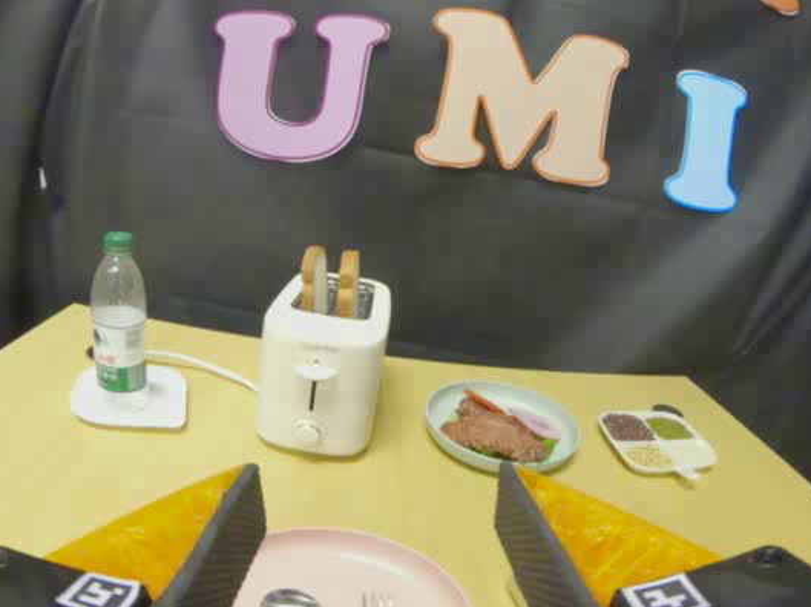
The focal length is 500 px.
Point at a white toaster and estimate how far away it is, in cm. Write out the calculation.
Pixel: (318, 345)
Edges: (261, 355), (381, 372)
Size in pixels = sqrt((381 - 261)^2 + (372 - 355)^2) = 121 px
Real size ≈ 11.9 cm
Depth = focal length * real size / size in pixels = 500 * 11.9 / 121 = 49.2 cm
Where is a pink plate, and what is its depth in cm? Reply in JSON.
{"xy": [345, 564], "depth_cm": 34.5}
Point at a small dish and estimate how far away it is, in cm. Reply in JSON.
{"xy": [535, 411], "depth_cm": 66.0}
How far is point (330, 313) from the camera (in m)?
0.574
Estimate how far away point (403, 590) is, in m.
0.326
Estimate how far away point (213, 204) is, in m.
0.855
